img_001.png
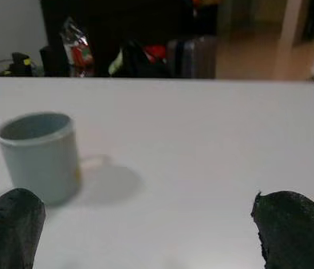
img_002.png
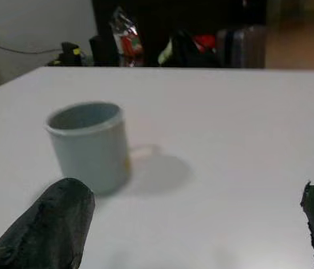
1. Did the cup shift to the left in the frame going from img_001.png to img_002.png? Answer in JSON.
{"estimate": "no"}
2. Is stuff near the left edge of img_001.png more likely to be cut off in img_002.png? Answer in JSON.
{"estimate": "no"}
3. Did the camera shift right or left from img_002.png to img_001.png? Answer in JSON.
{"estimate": "right"}
